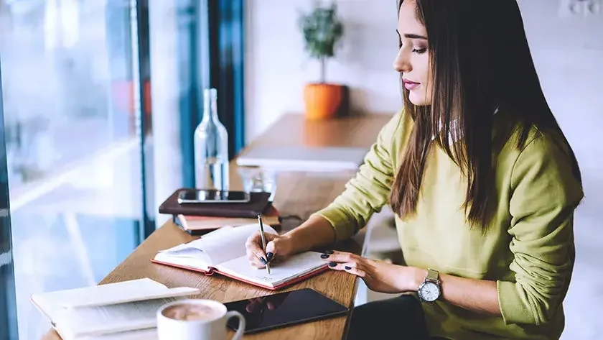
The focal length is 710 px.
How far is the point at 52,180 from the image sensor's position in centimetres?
183

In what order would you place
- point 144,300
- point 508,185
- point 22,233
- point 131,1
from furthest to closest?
point 131,1 → point 22,233 → point 508,185 → point 144,300

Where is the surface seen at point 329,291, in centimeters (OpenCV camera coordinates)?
(5, 21, 121)

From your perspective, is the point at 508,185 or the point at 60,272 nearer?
the point at 508,185

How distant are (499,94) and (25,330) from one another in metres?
1.15

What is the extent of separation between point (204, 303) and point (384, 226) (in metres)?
1.98

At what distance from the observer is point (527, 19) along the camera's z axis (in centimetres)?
288

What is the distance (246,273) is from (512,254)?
0.51 metres

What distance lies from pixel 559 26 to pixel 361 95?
33.3 inches

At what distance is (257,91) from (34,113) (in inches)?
58.7

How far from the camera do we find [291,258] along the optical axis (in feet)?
4.45

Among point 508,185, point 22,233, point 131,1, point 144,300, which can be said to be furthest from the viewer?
point 131,1

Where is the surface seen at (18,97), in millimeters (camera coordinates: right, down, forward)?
(-639, -163, 1601)

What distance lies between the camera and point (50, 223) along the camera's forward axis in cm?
185

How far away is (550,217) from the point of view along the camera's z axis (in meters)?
1.22

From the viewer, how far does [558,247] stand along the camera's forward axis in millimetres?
1222

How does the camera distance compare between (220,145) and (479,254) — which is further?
(220,145)

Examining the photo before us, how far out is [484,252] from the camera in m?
1.36

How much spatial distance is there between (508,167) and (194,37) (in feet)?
6.18

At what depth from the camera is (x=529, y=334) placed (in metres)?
1.37

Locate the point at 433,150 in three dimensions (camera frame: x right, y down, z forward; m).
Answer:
(0.27, -0.04, 1.45)

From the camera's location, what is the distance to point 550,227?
1.22m

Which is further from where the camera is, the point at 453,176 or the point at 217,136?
the point at 217,136
